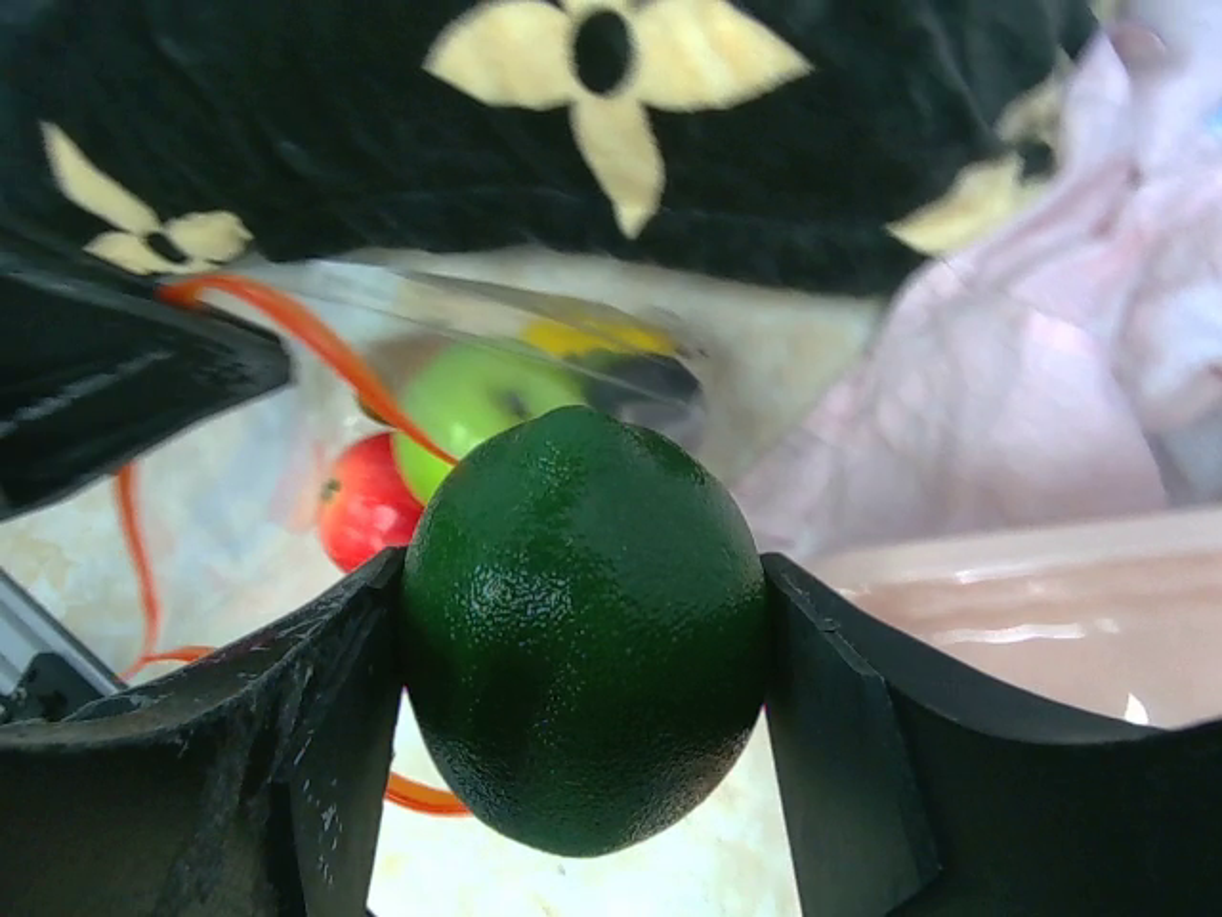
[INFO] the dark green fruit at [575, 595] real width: 62 millimeters
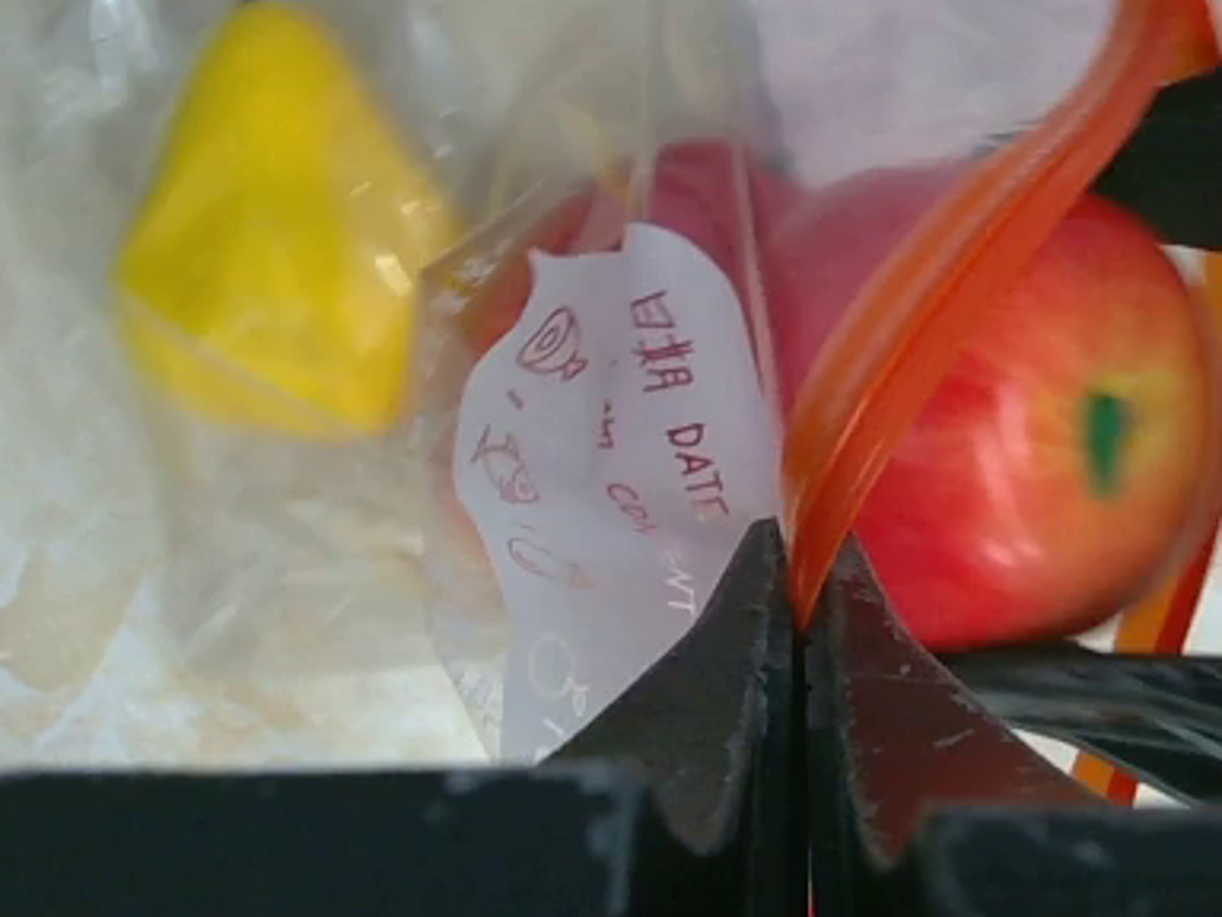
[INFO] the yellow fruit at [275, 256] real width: 62 millimeters
